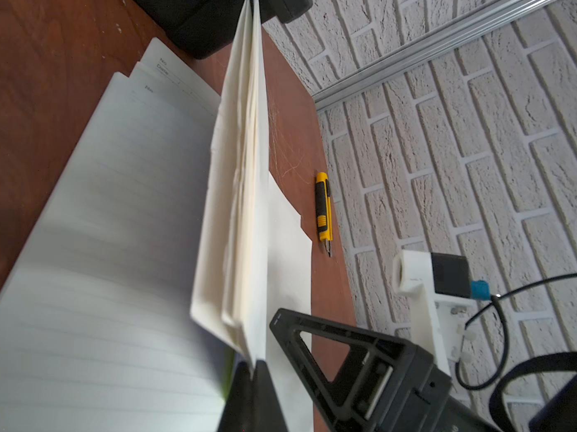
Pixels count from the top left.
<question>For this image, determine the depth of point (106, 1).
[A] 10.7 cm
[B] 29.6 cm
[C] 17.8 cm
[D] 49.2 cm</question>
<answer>[C] 17.8 cm</answer>
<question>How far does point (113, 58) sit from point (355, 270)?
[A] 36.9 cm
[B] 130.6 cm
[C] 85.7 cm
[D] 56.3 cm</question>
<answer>[D] 56.3 cm</answer>
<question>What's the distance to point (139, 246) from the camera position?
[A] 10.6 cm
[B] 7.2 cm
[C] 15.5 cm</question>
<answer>[C] 15.5 cm</answer>
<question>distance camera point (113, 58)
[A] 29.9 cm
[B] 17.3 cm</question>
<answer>[B] 17.3 cm</answer>
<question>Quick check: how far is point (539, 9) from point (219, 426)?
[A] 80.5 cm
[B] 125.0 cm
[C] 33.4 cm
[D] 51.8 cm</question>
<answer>[A] 80.5 cm</answer>
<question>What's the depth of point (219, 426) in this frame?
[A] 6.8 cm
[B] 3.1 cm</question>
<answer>[A] 6.8 cm</answer>
